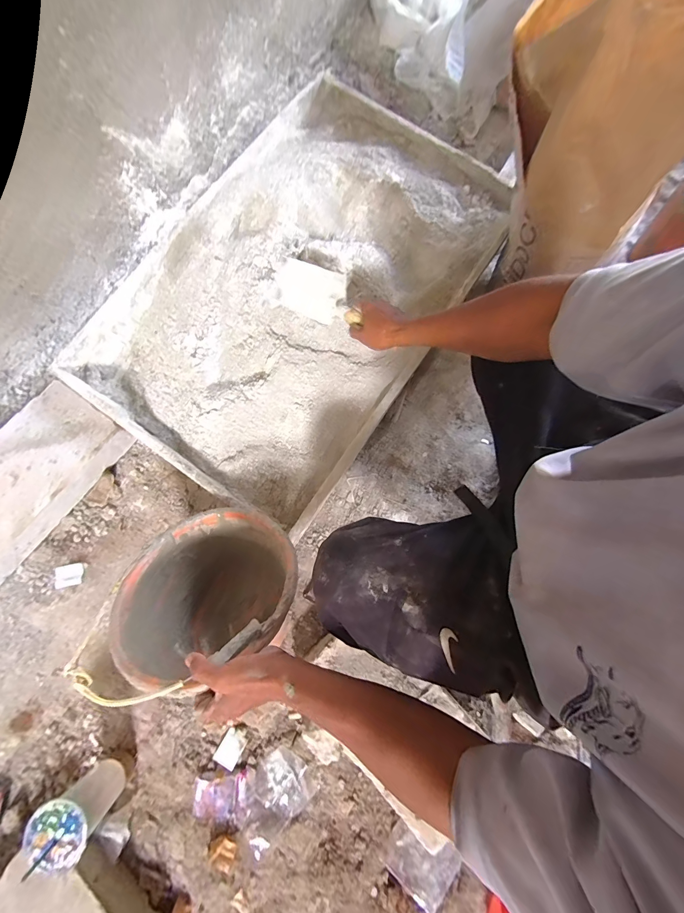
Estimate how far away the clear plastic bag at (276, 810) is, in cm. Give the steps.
Edge pixels: (307, 764), (243, 834)
Physical size ≈ 17.6 cm
Size in pixels = sqrt((307 - 243)^2 + (834 - 764)^2) = 95 px
Focal length ≈ 340 px
Depth = focal length * physical size / size in pixels = 340 * 17.6 / 95 = 63.0 cm
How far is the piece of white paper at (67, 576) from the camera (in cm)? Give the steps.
Edge pixels: (53, 579), (84, 573)
Physical size ≈ 6.7 cm
Size in pixels = sqrt((84 - 53)^2 + (579 - 573)^2) = 32 px
Depth = focal length * physical size / size in pixels = 340 * 6.7 / 32 = 71.2 cm
